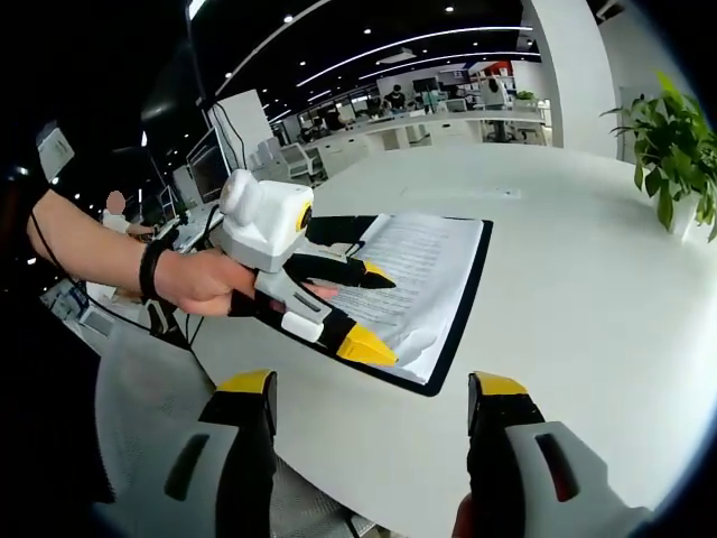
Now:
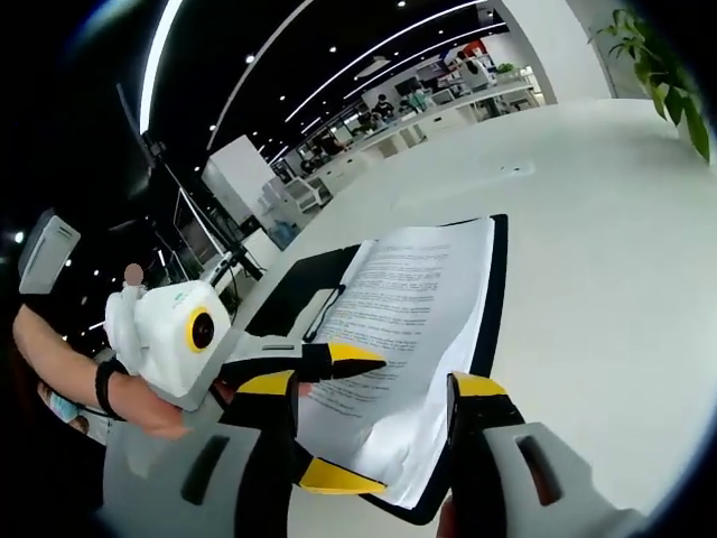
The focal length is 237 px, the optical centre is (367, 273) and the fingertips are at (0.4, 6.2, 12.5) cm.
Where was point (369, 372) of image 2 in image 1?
[385, 290]
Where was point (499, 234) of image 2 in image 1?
[485, 234]
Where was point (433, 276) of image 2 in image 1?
[437, 246]
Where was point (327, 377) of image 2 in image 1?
[356, 284]
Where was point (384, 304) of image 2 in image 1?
[401, 256]
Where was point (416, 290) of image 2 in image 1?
[424, 252]
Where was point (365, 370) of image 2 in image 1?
[384, 286]
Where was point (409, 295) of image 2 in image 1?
[419, 254]
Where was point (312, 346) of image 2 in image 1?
[352, 259]
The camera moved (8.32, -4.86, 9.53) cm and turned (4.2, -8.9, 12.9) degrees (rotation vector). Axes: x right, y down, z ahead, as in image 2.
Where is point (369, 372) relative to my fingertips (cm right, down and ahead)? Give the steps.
In image 1: (385, 290)
Lens distortion: small
With the camera's turn undone = (385, 290) rotated by (-4.2, 8.9, -12.9) degrees = (428, 299)
Parallax in y = 299 - 372 = -73 px
Pixels from centre = 299 - 273 = 26 px
Depth = (focal length * move down - pixels from centre * move ahead) / parallax = (237 * (-4.86) - 26 * 9.53) / (-73) = (-1151.82 - 247.78) / (-73) = -1399.6 / (-73) = 19.2 cm
Right of the camera: about 0.1 cm
Down from the camera: about 8.5 cm
From the fingertips = (right, down, depth) - fingertips = (0.1, 8.5, 19.2) - (0.4, 6.2, 12.5) = (-0.3, 2.3, 6.7) cm
Is that point where the fingertips would close? no
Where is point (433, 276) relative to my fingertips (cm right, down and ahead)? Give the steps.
In image 1: (437, 246)
Lens distortion: small
With the camera's turn undone = (437, 246) rotated by (-4.2, 8.9, -12.9) degrees = (472, 242)
Parallax in x = 472 - 433 = 39 px
Pixels from centre = 472 - 367 = 105 px
Depth = (focal length * move right - pixels from centre * move ahead) / parallax = (237 * 8.32 - 105 * 9.53) / 39 = (1971.84 - 1000.65) / 39 = 971.19 / 39 = 24.9 cm
Right of the camera = (x - centre x) * depth / focal length = (433 - 367) * 24.9 / 237 = 6.9 cm
Down from the camera = (y - centre y) * depth / focal length = (276 - 273) * 24.9 / 237 = 0.3 cm
From the fingertips = (right, down, depth) - fingertips = (6.9, 0.3, 24.9) - (0.4, 6.2, 12.5) = (6.5, -5.9, 12.4) cm
Is that point where the fingertips would close? no
